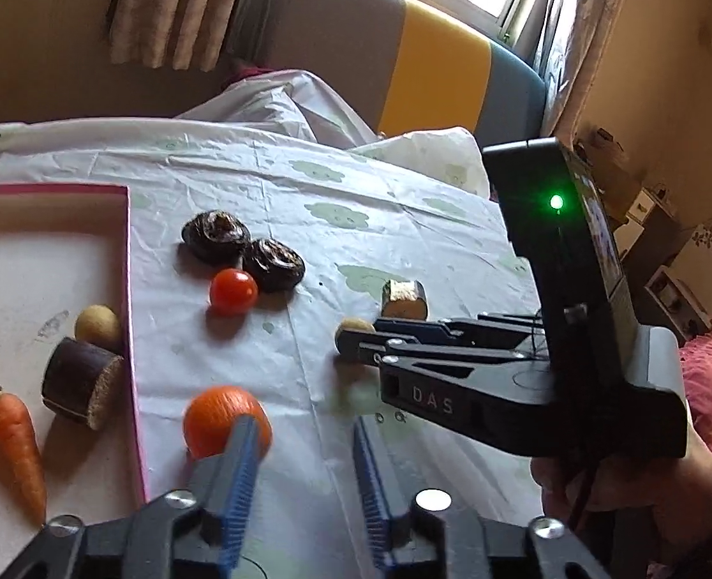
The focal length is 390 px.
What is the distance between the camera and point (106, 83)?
858mm

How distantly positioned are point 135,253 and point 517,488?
11.63 inches

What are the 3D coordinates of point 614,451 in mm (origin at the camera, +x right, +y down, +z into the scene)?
(89, 51, 103)

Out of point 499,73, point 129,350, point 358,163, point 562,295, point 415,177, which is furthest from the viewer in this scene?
point 499,73

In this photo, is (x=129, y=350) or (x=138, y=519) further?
(x=129, y=350)

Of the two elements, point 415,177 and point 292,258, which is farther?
point 415,177

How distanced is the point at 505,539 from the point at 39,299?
0.792ft

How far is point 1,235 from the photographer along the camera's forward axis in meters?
0.187

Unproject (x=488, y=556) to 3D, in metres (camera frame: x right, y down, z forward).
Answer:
(0.026, 0.048, 0.057)

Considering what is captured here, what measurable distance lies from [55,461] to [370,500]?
0.135 m

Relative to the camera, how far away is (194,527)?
0.066 meters

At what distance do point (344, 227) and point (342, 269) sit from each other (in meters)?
0.068

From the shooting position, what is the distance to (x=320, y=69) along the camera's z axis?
0.951 metres

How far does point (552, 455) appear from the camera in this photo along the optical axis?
0.354 ft

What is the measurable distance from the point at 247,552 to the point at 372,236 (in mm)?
298

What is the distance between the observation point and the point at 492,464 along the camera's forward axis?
216 mm

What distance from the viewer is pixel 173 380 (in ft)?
0.589

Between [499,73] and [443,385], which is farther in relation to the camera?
[499,73]

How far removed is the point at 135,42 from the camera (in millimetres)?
764

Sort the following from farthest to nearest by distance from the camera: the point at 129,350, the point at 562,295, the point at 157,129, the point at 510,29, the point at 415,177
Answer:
the point at 510,29, the point at 415,177, the point at 157,129, the point at 129,350, the point at 562,295

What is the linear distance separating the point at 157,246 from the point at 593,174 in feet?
6.851

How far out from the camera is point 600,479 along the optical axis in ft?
0.360

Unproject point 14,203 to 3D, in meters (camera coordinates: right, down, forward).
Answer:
(-0.237, -0.069, 0.194)
